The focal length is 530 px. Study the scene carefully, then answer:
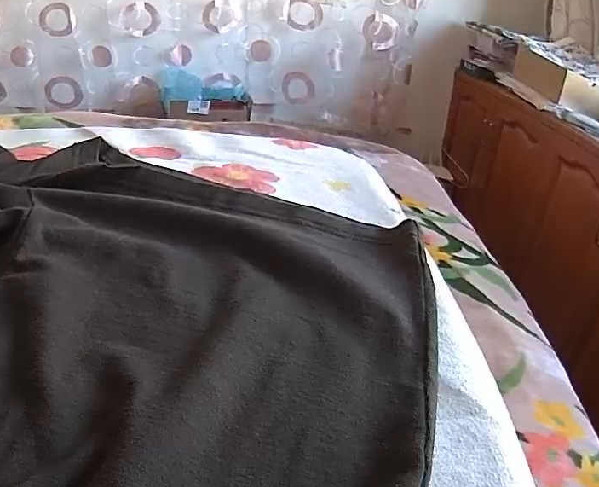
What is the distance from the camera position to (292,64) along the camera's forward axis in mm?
2180

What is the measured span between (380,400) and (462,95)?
2.24 m

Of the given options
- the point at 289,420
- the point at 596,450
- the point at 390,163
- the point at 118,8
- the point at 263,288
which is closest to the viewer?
the point at 289,420

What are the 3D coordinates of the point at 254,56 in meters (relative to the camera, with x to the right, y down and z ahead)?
(-0.139, -0.761, 2.162)

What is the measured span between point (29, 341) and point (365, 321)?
0.418ft

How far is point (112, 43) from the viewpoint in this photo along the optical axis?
6.744ft

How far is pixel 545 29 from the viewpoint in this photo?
7.108 ft

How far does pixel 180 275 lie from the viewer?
229 millimetres

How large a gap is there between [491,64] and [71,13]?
164.8 cm

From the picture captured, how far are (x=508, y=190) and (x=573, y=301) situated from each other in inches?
20.43

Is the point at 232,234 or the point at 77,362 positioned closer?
the point at 77,362

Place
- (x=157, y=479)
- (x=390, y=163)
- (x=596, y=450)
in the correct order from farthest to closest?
(x=390, y=163), (x=596, y=450), (x=157, y=479)

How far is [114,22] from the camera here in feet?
6.64

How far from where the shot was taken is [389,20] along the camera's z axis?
84.01 inches

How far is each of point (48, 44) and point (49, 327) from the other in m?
2.21

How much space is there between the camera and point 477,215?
205.7 cm

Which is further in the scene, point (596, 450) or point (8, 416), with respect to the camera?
point (596, 450)

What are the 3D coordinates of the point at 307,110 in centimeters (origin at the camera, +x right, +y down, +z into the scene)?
(5.4, -54.8, 224.7)

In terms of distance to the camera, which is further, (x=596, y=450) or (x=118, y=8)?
(x=118, y=8)

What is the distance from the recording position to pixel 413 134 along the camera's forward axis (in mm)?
2349

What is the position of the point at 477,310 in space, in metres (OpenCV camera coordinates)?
(0.293, 0.092, 0.867)

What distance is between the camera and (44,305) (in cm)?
19.2

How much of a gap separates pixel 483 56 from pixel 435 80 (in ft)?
0.83
